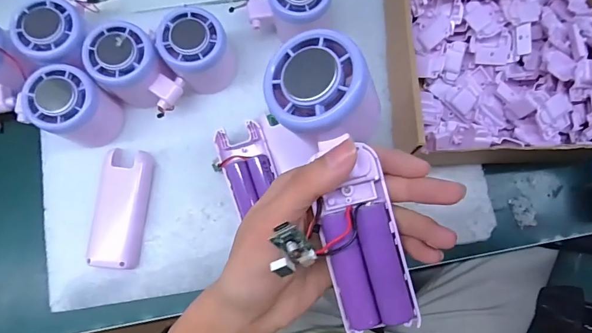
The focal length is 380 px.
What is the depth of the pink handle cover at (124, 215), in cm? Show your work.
Edges: (127, 152), (109, 268)
Physical size: about 10.5 cm
Size in the image = sqrt((127 - 109)^2 + (268 - 152)^2) = 117 px
Distance from the camera = focal length * physical size / size in the image = 380 * 10.5 / 117 = 34.1 cm
